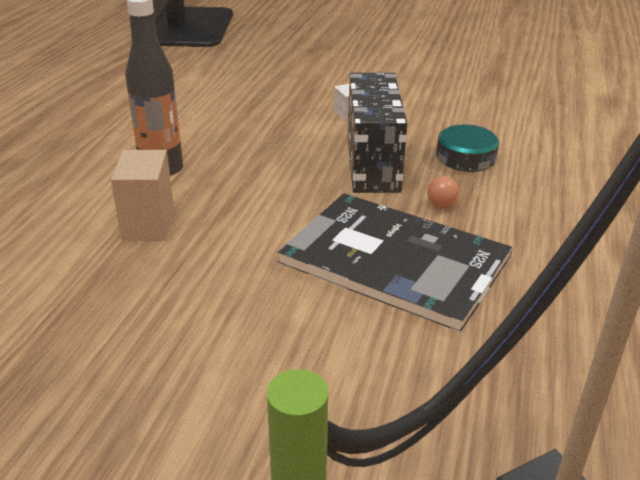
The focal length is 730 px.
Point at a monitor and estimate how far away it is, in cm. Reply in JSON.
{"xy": [190, 24], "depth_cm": 146.5}
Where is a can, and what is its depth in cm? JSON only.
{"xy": [467, 147], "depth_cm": 98.5}
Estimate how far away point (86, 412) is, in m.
0.641
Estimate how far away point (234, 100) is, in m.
1.188
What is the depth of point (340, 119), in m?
1.134
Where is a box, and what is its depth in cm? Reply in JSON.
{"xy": [376, 132], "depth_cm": 90.2}
